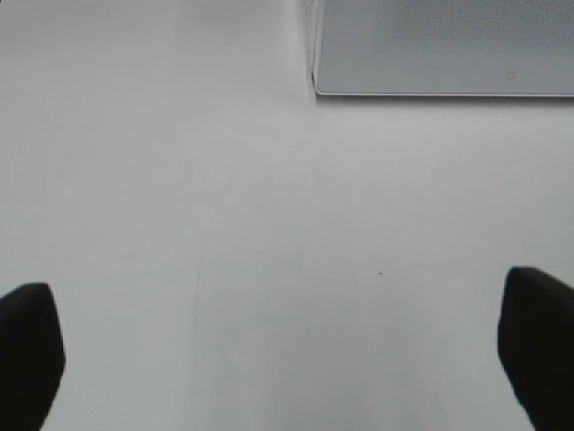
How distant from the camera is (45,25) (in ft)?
1.963

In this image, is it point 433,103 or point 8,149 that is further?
point 433,103

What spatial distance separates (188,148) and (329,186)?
0.128 meters

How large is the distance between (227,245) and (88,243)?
4.07 inches

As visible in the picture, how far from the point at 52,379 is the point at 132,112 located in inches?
16.96

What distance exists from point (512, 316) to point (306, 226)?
0.324 meters

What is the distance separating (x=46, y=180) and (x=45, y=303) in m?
0.381

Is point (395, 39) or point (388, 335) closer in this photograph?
point (388, 335)

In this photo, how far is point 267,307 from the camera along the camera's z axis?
1.298 feet

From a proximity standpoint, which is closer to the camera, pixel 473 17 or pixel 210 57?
pixel 473 17

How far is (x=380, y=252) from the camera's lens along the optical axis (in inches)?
16.86

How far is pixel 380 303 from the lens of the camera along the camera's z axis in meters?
0.401

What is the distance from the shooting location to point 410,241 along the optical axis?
0.436 metres

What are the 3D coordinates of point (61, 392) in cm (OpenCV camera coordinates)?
(-13.9, 10.9, 35.5)

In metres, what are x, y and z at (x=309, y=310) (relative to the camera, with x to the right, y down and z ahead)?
(0.016, 0.066, 0.396)

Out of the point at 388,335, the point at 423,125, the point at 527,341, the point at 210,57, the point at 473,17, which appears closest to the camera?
the point at 527,341

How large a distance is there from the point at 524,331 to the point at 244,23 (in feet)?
1.824

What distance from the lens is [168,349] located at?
374 mm

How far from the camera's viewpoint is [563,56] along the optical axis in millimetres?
497

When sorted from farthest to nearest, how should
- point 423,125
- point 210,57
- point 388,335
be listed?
point 210,57 > point 423,125 > point 388,335

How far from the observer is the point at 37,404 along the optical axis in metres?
0.111

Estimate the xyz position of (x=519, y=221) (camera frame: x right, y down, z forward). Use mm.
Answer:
(183, 5, 451)

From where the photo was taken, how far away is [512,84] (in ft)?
1.705
